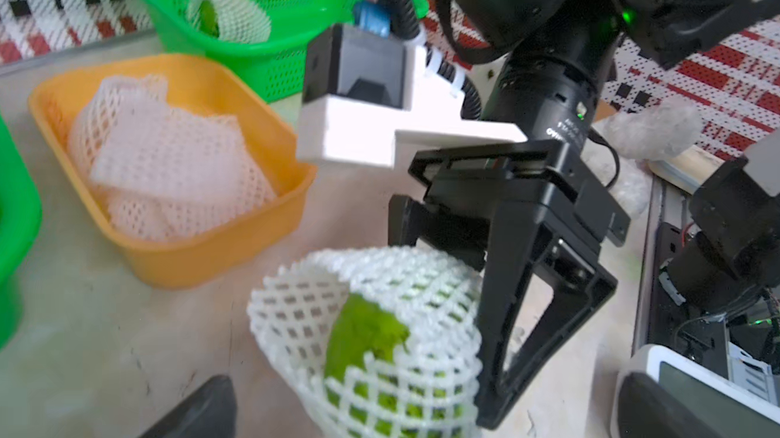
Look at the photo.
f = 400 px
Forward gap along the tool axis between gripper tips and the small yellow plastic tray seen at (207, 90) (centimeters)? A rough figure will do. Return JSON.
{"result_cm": 37}
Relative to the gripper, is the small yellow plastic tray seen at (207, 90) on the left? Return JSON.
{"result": true}
